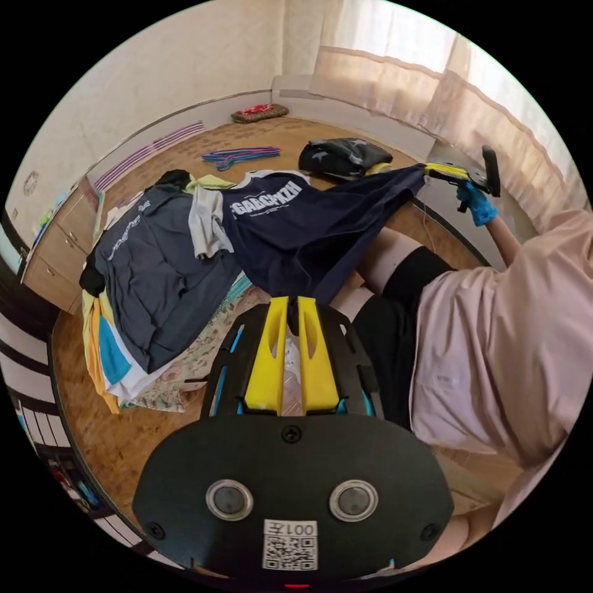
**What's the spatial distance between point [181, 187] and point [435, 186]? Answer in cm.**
204.7

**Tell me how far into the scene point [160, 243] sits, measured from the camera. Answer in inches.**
16.5

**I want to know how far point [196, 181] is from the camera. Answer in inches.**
21.1

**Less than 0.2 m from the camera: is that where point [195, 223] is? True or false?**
false

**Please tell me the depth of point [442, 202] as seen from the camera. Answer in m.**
1.249

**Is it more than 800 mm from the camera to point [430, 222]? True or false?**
true

